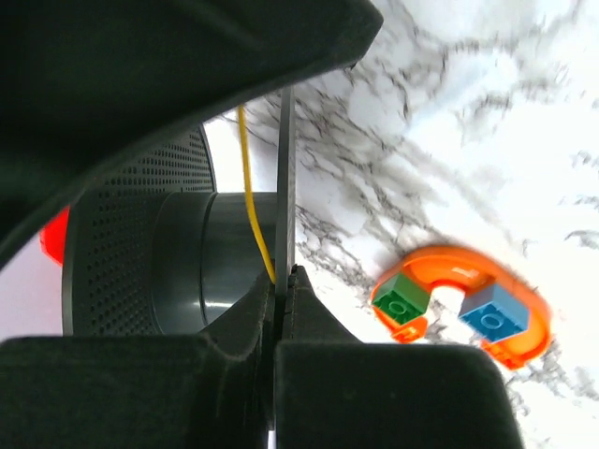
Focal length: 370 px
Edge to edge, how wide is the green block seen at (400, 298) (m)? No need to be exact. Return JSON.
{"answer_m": 0.04}
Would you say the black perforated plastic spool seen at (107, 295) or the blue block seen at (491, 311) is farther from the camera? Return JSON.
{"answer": "blue block"}
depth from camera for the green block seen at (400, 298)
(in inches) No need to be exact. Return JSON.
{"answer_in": 11}
